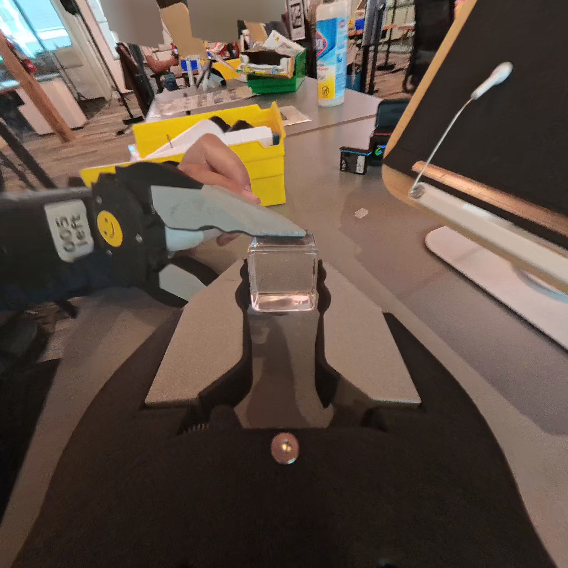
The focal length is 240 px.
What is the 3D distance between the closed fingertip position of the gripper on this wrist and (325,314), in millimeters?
66

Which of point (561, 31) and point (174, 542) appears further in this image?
point (561, 31)

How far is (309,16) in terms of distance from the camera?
2.039 meters

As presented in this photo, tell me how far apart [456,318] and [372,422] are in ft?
0.693

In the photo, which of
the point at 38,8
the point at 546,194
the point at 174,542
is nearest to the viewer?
the point at 174,542

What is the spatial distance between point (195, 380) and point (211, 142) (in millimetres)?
172

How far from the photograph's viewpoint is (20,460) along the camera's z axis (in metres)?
0.196

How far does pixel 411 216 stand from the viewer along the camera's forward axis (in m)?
0.335

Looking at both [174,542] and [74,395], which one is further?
[74,395]

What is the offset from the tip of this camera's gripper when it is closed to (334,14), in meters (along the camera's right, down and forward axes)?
(0.129, -0.668, 0.449)

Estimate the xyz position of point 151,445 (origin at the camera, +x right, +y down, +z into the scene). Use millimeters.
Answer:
(-29, 36, 53)

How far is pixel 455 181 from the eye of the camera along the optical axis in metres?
0.194

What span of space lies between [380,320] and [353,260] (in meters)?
0.212

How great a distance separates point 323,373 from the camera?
0.074 meters

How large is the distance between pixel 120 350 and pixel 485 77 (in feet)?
1.291

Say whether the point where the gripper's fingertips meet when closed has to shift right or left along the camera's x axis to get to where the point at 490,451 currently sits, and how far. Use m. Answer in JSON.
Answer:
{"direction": "right", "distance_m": 0.046}

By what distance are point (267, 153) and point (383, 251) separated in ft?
0.666

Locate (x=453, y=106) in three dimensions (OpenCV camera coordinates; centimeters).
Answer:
(14.1, -14.8, 19.9)

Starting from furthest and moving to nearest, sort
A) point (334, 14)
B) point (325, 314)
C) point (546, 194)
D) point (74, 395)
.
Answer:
point (334, 14), point (74, 395), point (546, 194), point (325, 314)

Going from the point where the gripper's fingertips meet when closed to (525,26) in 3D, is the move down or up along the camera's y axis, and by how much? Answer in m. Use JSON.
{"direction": "up", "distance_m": 0.161}

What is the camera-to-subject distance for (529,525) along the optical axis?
0.043 meters

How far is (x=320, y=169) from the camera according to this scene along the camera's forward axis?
1.542 feet

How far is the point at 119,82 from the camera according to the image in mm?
4701

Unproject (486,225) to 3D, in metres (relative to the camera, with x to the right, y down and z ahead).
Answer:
(0.141, -0.041, 0.166)

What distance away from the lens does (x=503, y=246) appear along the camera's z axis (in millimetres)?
158

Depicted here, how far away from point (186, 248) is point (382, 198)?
1.033ft

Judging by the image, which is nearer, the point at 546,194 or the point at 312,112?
the point at 546,194
